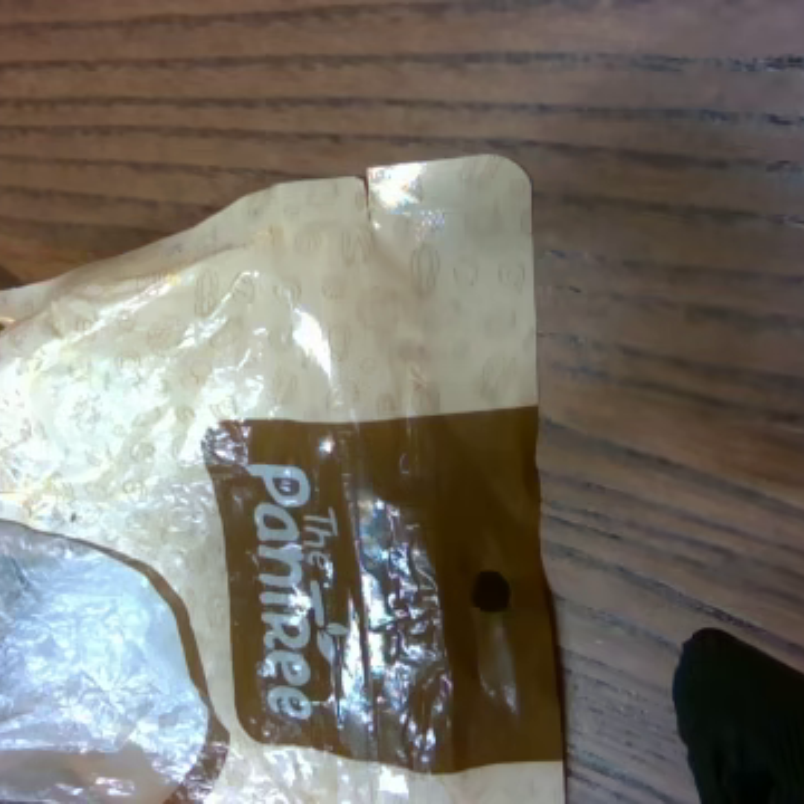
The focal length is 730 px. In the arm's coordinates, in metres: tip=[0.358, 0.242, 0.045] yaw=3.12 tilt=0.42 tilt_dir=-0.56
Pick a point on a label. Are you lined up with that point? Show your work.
Label: at (389, 604)
Where the gripper would land: (412, 543)
Error right in the image ≈ -0.004 m
Error up in the image ≈ -0.012 m
Image right, in the arm's axes = (cos(yaw), sin(yaw)) = (cos(3.12), sin(3.12)) = (-1.000, 0.022)
Image up, in the arm's axes = (-sin(yaw), cos(yaw)) = (-0.022, -1.000)
Move = error right × image right + error up × image up = -0.004 × (-1.000, 0.022) + (-0.012) × (-0.022, -1.000) = (0.004, 0.012) m
Target = tip + move = (0.358, 0.242) + (0.004, 0.012) = (0.362, 0.254) m
Distance to move = √(0.004² + 0.012²) = 0.013 m
Lined up (within 0.02 m)? 0.013 < 0.02, so yes
